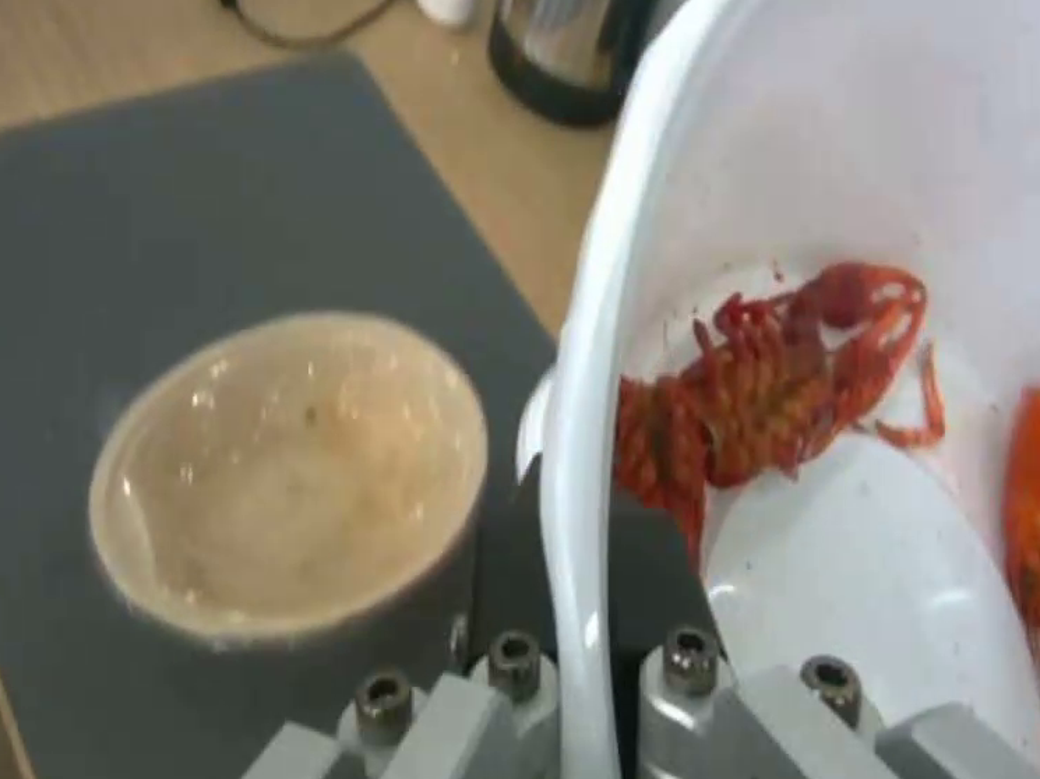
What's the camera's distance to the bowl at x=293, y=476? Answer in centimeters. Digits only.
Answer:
42.3
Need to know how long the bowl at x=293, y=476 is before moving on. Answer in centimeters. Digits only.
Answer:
21.1
